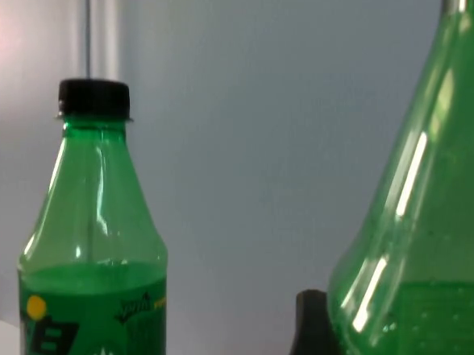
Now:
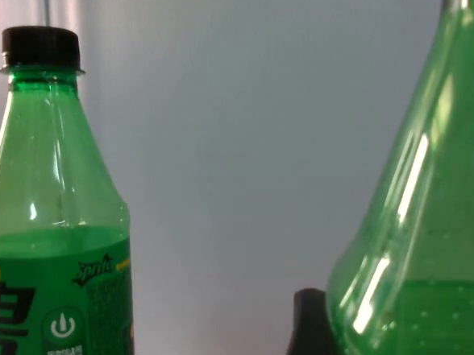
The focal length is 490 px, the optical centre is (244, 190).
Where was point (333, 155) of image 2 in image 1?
[361, 198]
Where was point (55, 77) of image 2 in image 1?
[106, 126]
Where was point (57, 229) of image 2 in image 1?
[101, 267]
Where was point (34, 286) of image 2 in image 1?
[78, 321]
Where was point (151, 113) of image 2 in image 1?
[184, 150]
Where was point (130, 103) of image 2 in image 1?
[165, 140]
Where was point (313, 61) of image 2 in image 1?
[343, 107]
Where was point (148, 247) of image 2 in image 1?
[175, 279]
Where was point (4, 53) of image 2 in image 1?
[60, 102]
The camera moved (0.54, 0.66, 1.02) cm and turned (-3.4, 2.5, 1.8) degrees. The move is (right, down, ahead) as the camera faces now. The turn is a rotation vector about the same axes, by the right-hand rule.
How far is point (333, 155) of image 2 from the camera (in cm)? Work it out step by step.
Same point in image 1: (361, 198)
Lens distortion: small
Without the rotation = (361, 198) rotated by (3.4, -2.5, -1.8) degrees = (338, 166)
Parallax in y = 166 - 155 = 11 px
Pixels from centre = 166 - 190 = -24 px
Depth = (focal length * move down - pixels from centre * move ahead) / parallax = (490 * 0.66 - (-24) * 1.02) / 11 = (323.4 - (-24.48)) / 11 = 347.88 / 11 = 31.6 cm
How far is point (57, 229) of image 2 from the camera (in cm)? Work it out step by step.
Same point in image 1: (101, 267)
Lens distortion: small
Without the rotation = (101, 267) rotated by (3.4, -2.5, -1.8) degrees = (81, 243)
Parallax in x = 81 - 57 = 24 px
Pixels from centre = 81 - 244 = -163 px
Depth = (focal length * move right - pixels from centre * move ahead) / parallax = (490 * 0.54 - (-163) * 1.02) / 24 = (264.6 - (-166.26)) / 24 = 430.86 / 24 = 18.0 cm
